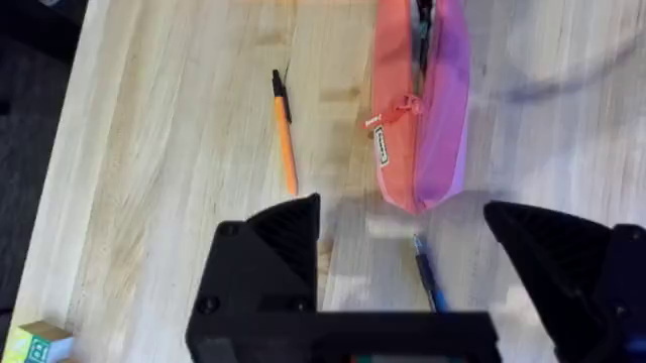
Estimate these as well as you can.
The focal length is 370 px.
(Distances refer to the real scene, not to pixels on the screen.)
Give an estimate of the distance between the spot at pixel (99, 159) and the spot at pixel (41, 74). Tell me briefly.

My estimate is 1615 millimetres.

From where the camera stands, is the spot at pixel (469, 193) or the spot at pixel (99, 159) closer? Tell me briefly.

The closer one is the spot at pixel (469, 193).

For this image, determine the depth of the spot at pixel (41, 74). Tell me briefly.

Its depth is about 1670 millimetres.

